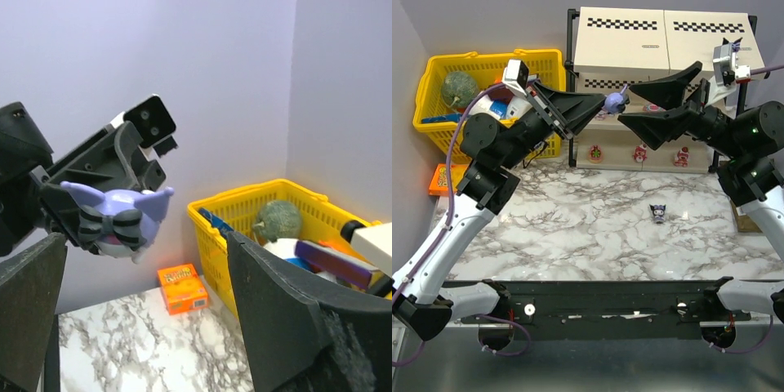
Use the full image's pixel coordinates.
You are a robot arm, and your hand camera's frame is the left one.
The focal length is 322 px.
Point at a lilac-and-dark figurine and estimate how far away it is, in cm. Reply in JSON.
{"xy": [115, 216], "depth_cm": 15.2}
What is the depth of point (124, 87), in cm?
71.0
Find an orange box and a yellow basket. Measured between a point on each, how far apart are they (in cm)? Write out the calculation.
Orange box: pixel (181, 288), depth ≈ 84.9 cm
Yellow basket: pixel (214, 257), depth ≈ 77.9 cm
Gap across the image ≈ 12.0 cm
Depth gap = 84.9 − 77.9 = 7.0 cm
Straight-line distance = √(gap across the image² + depth gap²) = √(12.0² + 7.0²) = 13.9 cm
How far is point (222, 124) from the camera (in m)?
0.813
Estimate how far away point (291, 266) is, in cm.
10.1
